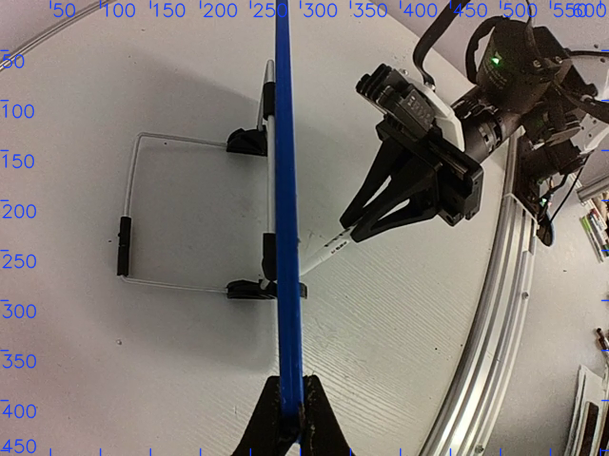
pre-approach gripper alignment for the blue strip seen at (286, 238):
Left: 0.3 cm, then up: 4.6 cm
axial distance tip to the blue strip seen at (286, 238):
1.4 cm
